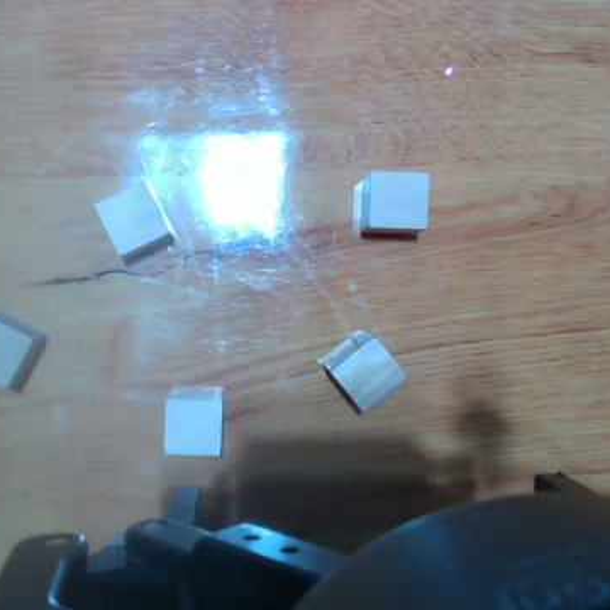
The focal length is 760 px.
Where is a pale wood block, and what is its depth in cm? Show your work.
Position in the image: (366, 373)
Edge pixels: (341, 387), (387, 351)
Apparent size = sqrt((387 - 341)**2 + (387 - 351)**2) = 58 px
Real size ~ 3.1 cm
Distance = focal length * real size / apparent size = 760 * 3.1 / 58 = 40.6 cm
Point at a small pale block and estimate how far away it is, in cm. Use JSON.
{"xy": [5, 346], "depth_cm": 39.7}
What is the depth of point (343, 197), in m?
0.426
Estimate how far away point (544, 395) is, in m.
0.428
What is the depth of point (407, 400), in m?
0.429
